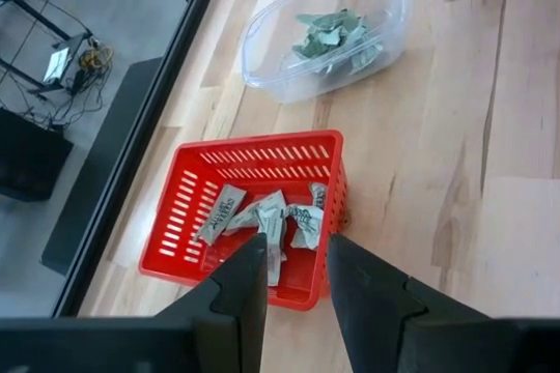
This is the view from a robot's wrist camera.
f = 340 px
**Question:** Which side would I find the red basket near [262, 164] on relative to my fingers, left or right?
**Answer:** To center on the red basket, the arm must translate left.

**Question:** how much further does the gripper need to advance to be level with the red basket
(Unit: inches) Roughly is fine.
**Answer:** The along-axis distance from the fingertips to the red basket works out to 7 in.

